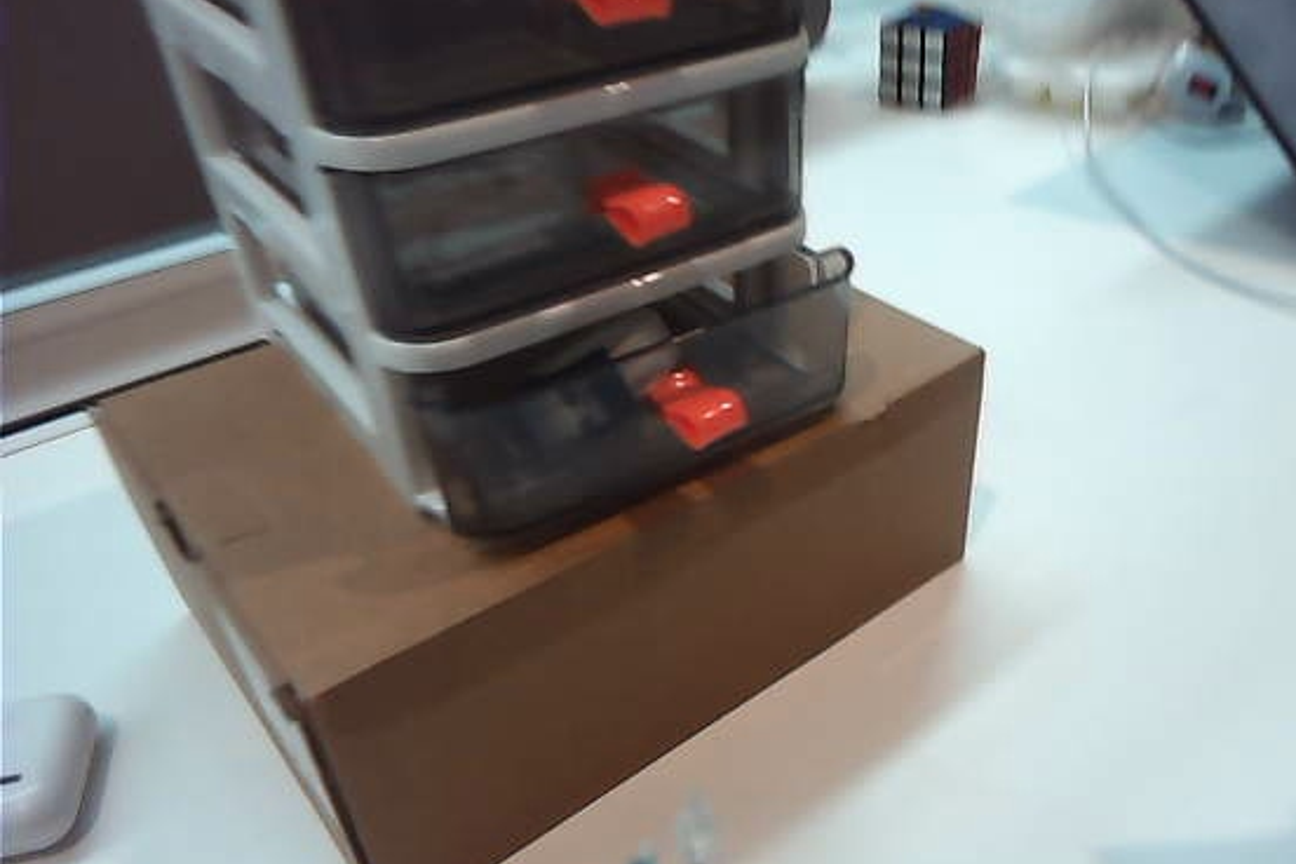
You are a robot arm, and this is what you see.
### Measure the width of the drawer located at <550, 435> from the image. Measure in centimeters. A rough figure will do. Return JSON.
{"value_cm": 5}

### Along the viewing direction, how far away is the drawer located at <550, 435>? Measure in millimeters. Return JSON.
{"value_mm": 272}

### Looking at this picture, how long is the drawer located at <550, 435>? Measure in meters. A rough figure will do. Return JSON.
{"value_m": 0.12}

